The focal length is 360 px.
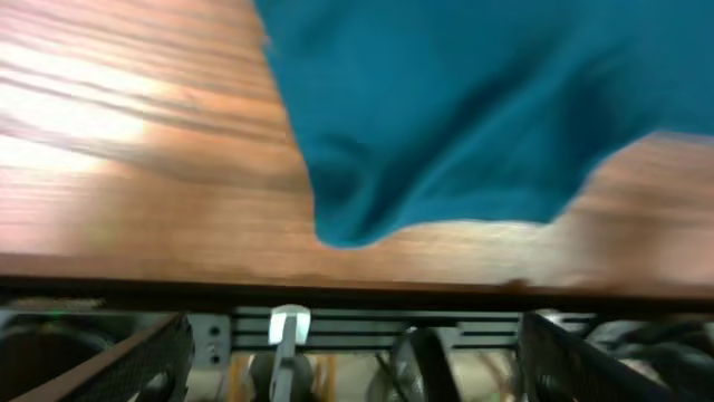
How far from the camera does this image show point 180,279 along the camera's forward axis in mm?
242

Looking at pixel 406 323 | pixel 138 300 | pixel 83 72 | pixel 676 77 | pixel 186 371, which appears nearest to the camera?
pixel 186 371

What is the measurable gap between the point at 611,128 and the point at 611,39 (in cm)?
5.2

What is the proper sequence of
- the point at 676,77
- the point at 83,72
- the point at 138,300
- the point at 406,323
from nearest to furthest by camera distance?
the point at 83,72 → the point at 676,77 → the point at 138,300 → the point at 406,323

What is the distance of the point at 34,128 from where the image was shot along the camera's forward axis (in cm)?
16.8

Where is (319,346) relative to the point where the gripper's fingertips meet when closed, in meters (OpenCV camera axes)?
(-0.028, 0.076, 0.178)

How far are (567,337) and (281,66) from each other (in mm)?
147

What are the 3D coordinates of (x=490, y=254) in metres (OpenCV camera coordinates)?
(0.098, 0.039, 0.267)

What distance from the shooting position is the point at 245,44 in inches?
6.21

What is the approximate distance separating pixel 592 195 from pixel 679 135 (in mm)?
58

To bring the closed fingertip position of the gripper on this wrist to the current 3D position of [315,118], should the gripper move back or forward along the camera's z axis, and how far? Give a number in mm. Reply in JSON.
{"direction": "forward", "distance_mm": 85}

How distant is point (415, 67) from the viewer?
170mm

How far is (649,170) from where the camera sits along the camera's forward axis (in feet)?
0.770

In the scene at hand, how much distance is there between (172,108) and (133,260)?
11.2 cm

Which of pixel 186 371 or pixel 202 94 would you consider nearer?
pixel 186 371

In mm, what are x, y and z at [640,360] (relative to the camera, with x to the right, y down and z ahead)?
(267, 149, 338)

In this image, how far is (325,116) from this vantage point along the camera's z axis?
7.10 inches

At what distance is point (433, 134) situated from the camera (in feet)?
0.629

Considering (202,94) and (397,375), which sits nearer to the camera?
(202,94)

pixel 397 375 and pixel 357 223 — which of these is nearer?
pixel 357 223

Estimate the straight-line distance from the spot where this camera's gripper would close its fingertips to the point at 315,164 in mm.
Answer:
117

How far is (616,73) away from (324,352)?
10.25 inches

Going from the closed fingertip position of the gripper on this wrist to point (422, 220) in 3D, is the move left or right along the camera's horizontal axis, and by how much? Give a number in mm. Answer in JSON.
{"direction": "right", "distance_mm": 41}

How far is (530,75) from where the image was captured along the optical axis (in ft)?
0.591

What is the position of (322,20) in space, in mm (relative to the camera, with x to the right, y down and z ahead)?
(-15, -76, 152)

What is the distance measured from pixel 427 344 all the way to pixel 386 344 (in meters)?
0.033

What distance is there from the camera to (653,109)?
0.663 ft
